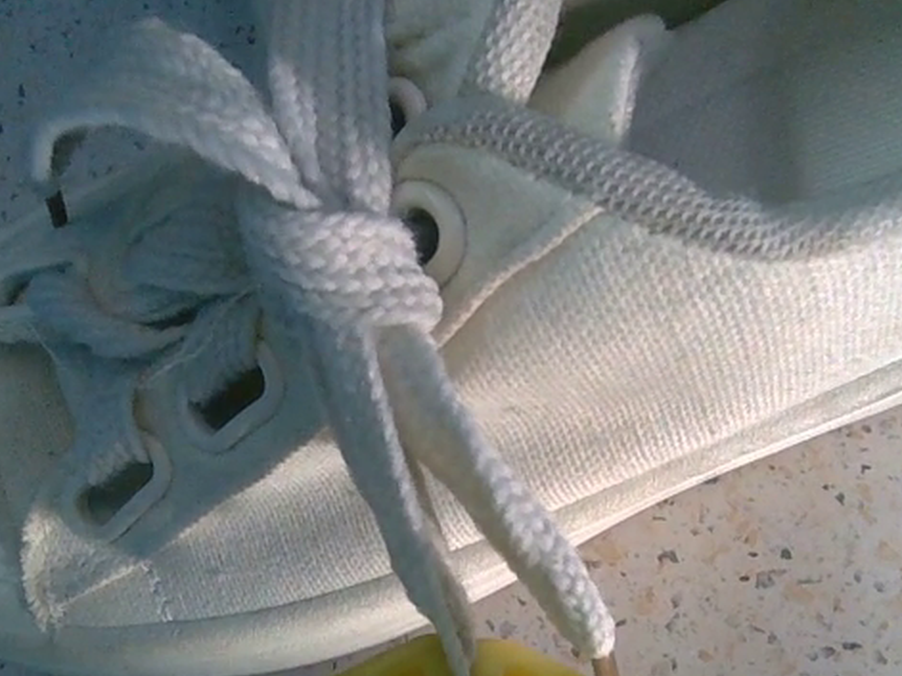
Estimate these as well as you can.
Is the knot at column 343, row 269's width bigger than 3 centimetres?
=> No.
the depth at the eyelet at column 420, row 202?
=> 7.4 centimetres from the camera.
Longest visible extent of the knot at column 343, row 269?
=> Probably 1.8 centimetres.
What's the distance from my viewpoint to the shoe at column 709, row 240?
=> Looks like 7.0 centimetres.
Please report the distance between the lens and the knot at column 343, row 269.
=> Approximately 7.1 centimetres.
